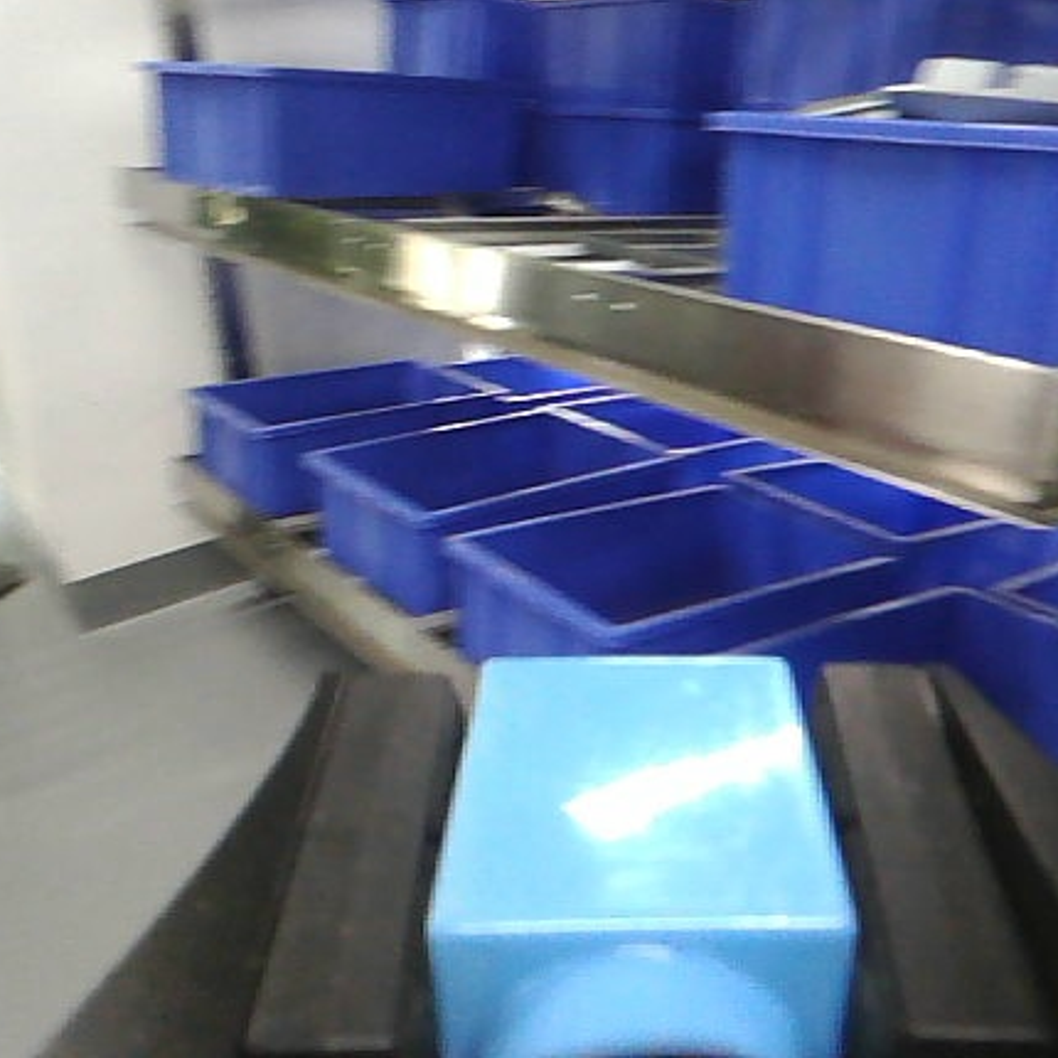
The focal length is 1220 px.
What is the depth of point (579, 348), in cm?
109.3
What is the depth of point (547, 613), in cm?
140.1
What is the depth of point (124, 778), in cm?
200.4
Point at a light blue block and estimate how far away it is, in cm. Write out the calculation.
Pixel: (645, 852)
Endpoints: (441, 857), (842, 857)
Size in pixels = 842 − 441 = 401 px
Actual size ≈ 3.0 cm
Depth = focal length × actual size ÷ size in pixels = 1220 × 3.0 ÷ 401 = 9.1 cm
